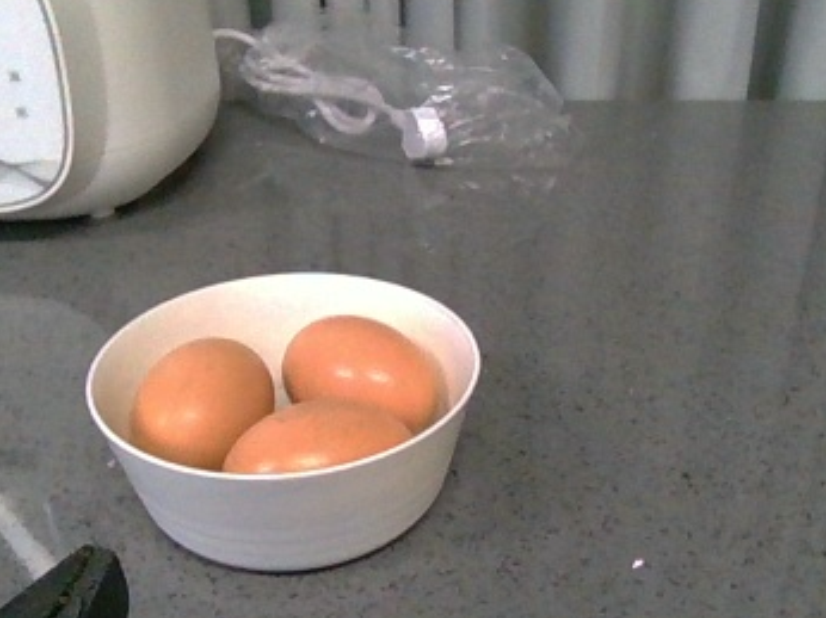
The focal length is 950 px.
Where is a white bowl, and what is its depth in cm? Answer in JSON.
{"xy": [301, 521], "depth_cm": 25.3}
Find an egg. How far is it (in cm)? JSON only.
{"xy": [349, 359], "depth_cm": 30.0}
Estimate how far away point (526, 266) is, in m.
0.46
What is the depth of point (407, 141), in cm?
57.6
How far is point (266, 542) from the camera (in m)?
0.26
